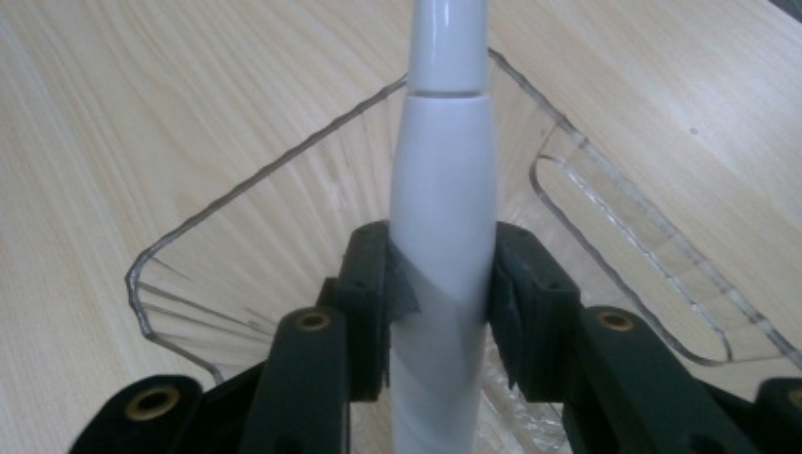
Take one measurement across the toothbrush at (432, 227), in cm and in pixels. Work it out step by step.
Physical span ≈ 2.2 cm
Edges: (390, 227), (494, 227)
Span in pixels = 494 − 390 = 104 px
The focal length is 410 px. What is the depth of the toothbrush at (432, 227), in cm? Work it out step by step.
Depth = focal length × physical span / span in pixels = 410 × 2.2 / 104 = 8.7 cm
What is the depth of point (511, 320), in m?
0.081
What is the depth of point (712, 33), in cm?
24.0
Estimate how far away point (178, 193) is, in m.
0.208
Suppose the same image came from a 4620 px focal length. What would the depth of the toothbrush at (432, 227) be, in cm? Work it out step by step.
Depth = focal length × physical span / span in pixels = 4620 × 2.2 / 104 = 97.7 cm
